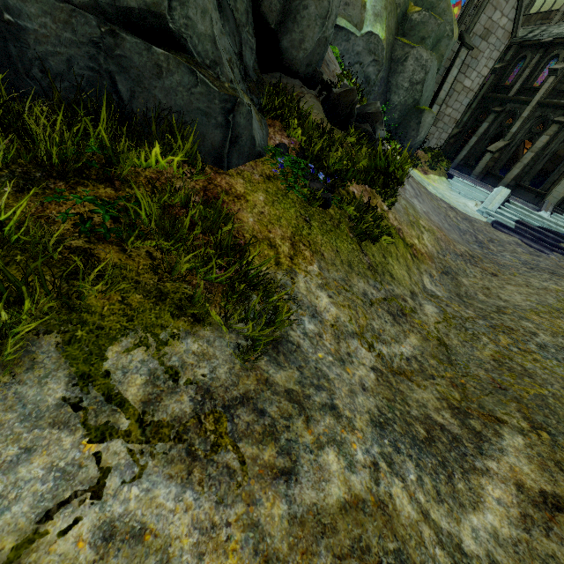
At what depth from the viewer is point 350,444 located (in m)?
1.71

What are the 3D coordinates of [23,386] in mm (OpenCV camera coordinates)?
(-1088, 439, 1187)

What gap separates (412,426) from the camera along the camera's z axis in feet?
7.27

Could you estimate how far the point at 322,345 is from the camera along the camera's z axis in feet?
7.89

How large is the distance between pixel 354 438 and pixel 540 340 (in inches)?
165

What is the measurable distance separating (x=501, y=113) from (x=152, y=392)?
29.1m

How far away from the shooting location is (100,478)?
1082 mm

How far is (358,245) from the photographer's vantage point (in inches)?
162

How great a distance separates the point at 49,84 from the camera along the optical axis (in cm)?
252

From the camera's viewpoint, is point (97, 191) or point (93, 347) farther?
point (97, 191)

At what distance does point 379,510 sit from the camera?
1460 millimetres

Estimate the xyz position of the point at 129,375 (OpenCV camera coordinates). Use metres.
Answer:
(-0.75, 0.46, 1.40)

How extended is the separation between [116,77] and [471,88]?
22.7 meters

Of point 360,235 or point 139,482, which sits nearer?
point 139,482

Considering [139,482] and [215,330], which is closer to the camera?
[139,482]

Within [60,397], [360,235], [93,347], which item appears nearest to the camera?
[60,397]

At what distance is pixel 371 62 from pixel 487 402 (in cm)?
1365

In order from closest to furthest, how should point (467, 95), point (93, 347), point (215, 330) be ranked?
1. point (93, 347)
2. point (215, 330)
3. point (467, 95)

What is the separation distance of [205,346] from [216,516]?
2.68 ft

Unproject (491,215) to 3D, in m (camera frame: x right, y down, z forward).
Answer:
(8.60, -2.74, 11.59)

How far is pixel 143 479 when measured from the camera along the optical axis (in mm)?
1130

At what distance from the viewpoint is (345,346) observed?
259 cm

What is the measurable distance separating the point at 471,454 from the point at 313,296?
1.80 m
